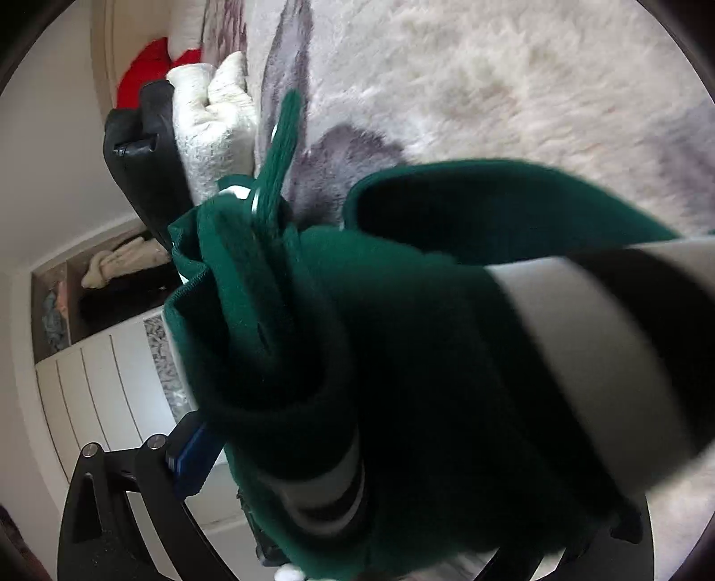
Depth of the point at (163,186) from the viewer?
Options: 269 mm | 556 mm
269 mm
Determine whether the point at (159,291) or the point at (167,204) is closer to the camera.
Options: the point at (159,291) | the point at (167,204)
the point at (167,204)
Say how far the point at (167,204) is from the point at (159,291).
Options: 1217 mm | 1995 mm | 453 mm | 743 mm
1995 mm
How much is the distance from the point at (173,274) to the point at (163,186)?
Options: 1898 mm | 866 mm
1898 mm
